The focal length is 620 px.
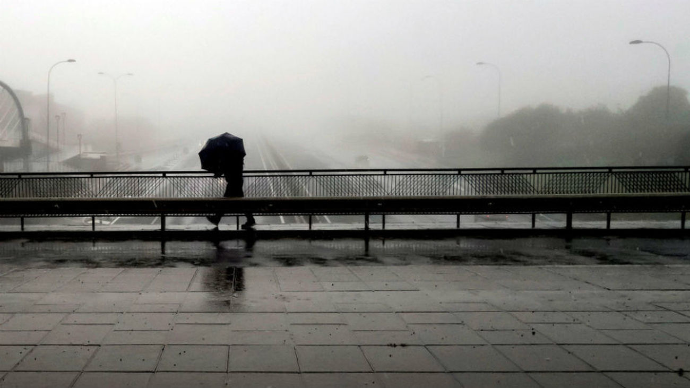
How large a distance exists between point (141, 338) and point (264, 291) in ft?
7.17

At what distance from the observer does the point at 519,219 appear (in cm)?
3841

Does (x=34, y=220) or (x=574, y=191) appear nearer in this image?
(x=574, y=191)

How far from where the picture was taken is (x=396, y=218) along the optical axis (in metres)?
41.0

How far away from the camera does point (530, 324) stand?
6.48 metres

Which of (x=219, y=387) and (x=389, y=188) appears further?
(x=389, y=188)

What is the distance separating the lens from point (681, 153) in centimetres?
7462

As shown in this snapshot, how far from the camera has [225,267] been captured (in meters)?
9.54

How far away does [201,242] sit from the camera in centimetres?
1209

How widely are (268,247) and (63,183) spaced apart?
6640 millimetres

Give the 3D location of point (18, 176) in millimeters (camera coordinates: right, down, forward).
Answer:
(-7610, -408, 14516)

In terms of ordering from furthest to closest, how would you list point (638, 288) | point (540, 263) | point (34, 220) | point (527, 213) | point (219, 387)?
point (34, 220)
point (527, 213)
point (540, 263)
point (638, 288)
point (219, 387)

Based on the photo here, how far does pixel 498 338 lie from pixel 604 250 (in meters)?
6.34

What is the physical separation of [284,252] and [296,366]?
5.94 m

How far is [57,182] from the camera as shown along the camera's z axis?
15.2 metres

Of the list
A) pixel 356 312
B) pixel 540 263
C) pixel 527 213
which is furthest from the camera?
pixel 527 213

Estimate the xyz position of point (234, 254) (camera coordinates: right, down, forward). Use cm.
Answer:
(-190, 104, 1073)

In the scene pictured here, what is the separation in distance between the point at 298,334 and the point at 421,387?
169cm

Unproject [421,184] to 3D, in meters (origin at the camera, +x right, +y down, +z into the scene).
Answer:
(2.00, -0.25, 16.36)

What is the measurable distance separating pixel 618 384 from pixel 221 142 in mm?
10774

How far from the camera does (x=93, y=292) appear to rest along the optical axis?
25.3 feet

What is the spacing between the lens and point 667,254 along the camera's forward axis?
11.1m

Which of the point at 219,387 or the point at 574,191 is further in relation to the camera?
the point at 574,191
